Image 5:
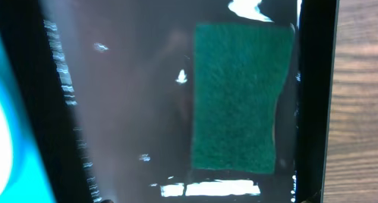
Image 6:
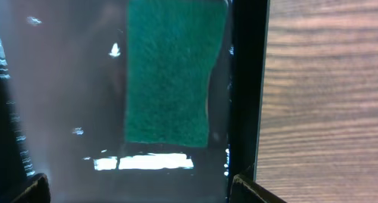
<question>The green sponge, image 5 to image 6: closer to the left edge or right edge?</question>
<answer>Left edge.</answer>
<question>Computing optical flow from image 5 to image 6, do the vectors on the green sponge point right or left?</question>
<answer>Left.</answer>
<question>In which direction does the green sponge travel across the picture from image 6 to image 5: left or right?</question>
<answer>Right.</answer>
